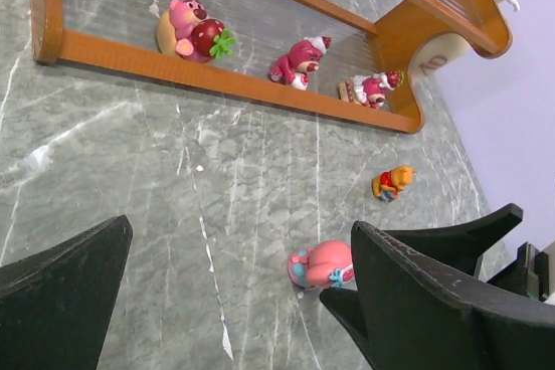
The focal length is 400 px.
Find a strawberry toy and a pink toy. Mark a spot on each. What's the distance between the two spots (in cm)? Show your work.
Strawberry toy: at (211, 38), depth ≈ 32.1 cm
Pink toy: at (321, 266), depth ≈ 31.7 cm
Difference across the image ≈ 20.6 cm
Depth difference = 32.1 - 31.7 = 0.4 cm
Total distance = √(difference across the image² + depth difference²) = √(20.6² + 0.4²) = 20.6 cm
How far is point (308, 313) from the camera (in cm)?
34.7
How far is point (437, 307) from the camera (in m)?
0.08
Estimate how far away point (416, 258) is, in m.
0.10
